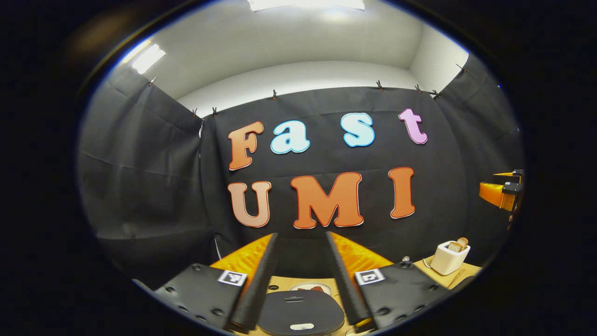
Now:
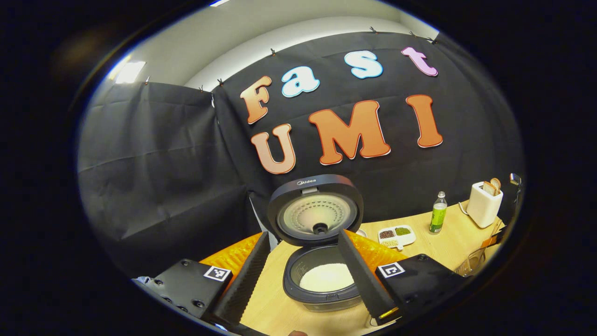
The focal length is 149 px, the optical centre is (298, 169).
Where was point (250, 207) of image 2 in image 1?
[214, 249]
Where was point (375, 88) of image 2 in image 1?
[361, 159]
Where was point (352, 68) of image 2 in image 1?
[346, 133]
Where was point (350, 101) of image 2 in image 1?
[335, 171]
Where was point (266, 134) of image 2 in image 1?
[244, 186]
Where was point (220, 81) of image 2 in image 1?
[214, 110]
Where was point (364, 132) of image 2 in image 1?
[341, 204]
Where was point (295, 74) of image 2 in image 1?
[288, 129]
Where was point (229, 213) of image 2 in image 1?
[191, 252]
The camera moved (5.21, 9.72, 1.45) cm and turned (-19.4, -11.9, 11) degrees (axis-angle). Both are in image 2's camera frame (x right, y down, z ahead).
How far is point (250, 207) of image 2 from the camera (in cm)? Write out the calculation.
Same point in image 1: (214, 249)
Lens distortion: too large to triangulate
Depth by eye ~ 107.3 cm
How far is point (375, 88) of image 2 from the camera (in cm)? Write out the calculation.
Same point in image 1: (361, 159)
Lens distortion: too large to triangulate
Depth by eye ~ 56.5 cm
